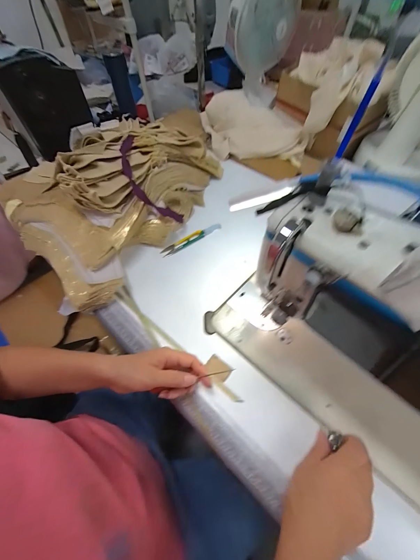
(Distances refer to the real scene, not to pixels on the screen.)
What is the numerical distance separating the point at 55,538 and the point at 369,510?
0.297 meters

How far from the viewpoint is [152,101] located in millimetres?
925

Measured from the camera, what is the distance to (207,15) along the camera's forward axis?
1063mm

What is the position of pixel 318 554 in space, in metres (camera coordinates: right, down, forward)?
(0.102, 0.260, 0.221)

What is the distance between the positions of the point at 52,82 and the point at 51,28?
42.27 inches

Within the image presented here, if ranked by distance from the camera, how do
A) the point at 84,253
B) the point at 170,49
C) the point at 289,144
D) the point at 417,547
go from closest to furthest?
the point at 417,547, the point at 84,253, the point at 289,144, the point at 170,49

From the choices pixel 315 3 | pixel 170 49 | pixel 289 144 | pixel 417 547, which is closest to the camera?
pixel 417 547

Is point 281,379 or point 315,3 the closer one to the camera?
point 281,379

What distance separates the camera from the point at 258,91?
2.403 ft

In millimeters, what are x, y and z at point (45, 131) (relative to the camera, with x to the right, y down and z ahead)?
(-454, -410, 642)

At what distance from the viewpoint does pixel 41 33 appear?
1.174 metres

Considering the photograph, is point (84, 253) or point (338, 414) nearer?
point (338, 414)

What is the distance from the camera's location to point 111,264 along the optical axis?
424 millimetres

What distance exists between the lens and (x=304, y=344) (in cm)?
37.5

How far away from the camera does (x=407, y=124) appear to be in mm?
527

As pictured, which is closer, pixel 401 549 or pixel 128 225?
pixel 401 549

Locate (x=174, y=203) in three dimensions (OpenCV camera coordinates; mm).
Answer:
(-79, -171, 518)

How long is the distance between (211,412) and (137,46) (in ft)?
3.239

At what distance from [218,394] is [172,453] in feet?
0.652

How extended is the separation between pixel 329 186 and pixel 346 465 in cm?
28.5

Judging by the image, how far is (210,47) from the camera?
121.7 cm

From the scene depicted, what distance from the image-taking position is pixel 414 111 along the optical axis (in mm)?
511

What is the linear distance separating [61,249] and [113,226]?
0.115 m
